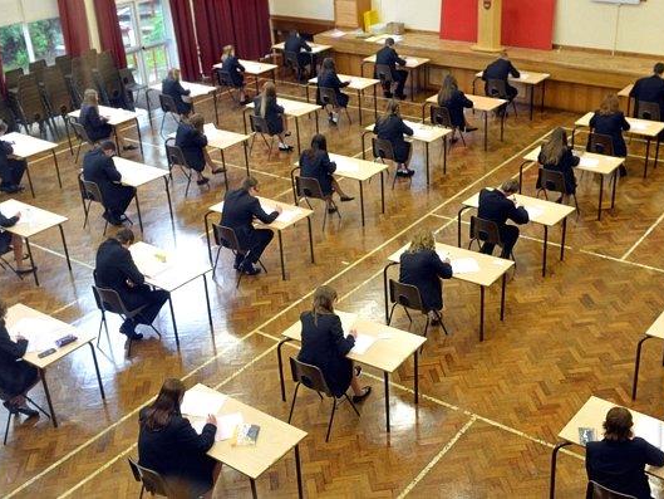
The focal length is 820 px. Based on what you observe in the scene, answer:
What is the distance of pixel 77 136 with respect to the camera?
1333cm

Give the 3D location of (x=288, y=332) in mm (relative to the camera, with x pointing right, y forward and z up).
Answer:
(-361, 6773, -682)

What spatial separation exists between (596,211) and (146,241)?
224 inches

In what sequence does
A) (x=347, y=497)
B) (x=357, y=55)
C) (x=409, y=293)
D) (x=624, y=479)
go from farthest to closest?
(x=357, y=55) > (x=409, y=293) > (x=347, y=497) > (x=624, y=479)

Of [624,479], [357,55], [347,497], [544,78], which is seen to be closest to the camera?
[624,479]

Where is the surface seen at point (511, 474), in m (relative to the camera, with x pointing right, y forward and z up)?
(1.36, 6.17, -1.70)

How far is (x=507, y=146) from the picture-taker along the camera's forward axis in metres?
12.7

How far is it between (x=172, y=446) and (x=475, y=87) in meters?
11.2

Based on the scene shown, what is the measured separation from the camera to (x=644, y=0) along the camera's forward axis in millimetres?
13377

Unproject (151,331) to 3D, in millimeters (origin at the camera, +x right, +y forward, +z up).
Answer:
(-1834, 8401, -828)

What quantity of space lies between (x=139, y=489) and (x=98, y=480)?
359mm

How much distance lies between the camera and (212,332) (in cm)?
828

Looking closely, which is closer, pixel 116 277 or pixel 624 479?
pixel 624 479

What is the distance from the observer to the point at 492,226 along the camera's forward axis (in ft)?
27.8

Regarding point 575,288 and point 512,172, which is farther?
point 512,172

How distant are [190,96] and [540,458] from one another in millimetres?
9354

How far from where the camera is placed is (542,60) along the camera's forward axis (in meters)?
14.0

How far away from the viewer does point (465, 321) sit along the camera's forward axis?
818 cm

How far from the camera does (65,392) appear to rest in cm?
753

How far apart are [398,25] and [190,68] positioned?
436 centimetres

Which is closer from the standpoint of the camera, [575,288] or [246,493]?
[246,493]

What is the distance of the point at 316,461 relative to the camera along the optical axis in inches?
254

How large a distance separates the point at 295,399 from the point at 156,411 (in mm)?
2019
